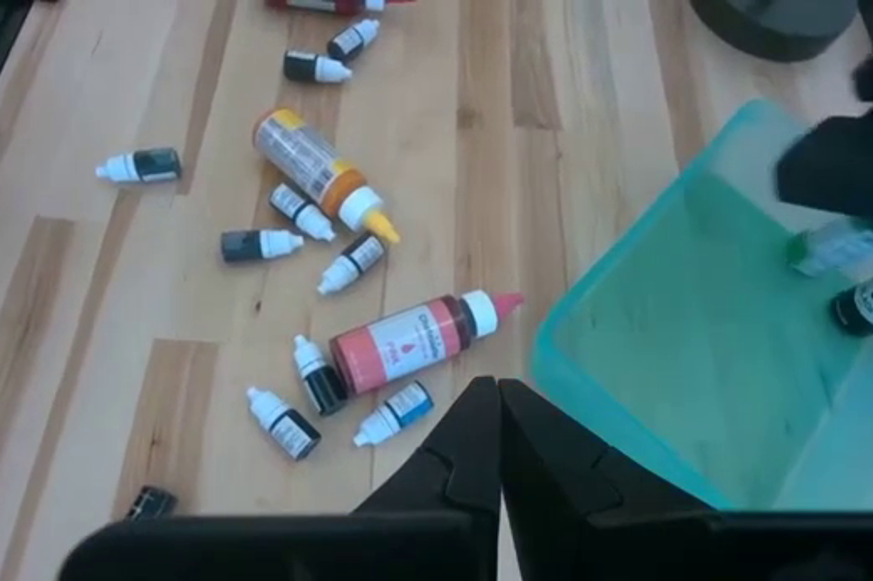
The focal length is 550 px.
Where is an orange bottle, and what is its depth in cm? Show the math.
Position in the image: (287, 141)
Endpoints: (263, 118), (395, 242)
Apparent span = sqrt((395 - 263)**2 + (242 - 118)**2) = 181 px
True span ~ 11.7 cm
Distance = focal length * true span / apparent span = 550 * 11.7 / 181 = 35.6 cm
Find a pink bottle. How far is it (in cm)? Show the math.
Position in the image: (421, 335)
Endpoints: (338, 369), (519, 294)
Apparent span = sqrt((519 - 338)**2 + (369 - 294)**2) = 196 px
True span ~ 12.0 cm
Distance = focal length * true span / apparent span = 550 * 12.0 / 196 = 33.7 cm
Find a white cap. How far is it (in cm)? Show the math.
Position in the image: (478, 300)
Endpoints: (474, 292), (489, 333)
Apparent span = sqrt((489 - 474)**2 + (333 - 292)**2) = 44 px
True span ~ 2.6 cm
Distance = focal length * true span / apparent span = 550 * 2.6 / 44 = 32.5 cm
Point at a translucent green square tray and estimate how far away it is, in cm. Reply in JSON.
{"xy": [697, 360], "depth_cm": 36.2}
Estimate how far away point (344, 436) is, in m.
0.312
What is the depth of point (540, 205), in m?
0.393
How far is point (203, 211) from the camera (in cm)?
35.4
